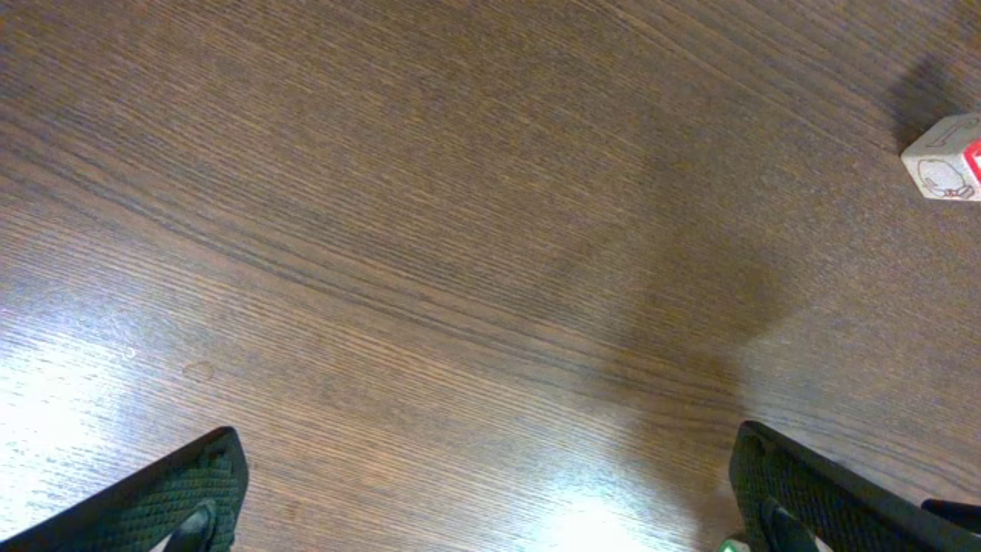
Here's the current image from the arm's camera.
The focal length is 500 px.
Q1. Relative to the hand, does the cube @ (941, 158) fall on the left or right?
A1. Right, judging by the image.

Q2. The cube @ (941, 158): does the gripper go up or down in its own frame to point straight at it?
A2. It's up in the gripper's frame.

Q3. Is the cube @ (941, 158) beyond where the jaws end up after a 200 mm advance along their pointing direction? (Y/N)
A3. N

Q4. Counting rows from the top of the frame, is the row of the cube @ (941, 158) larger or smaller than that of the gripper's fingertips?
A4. The row number is smaller for the cube @ (941, 158).

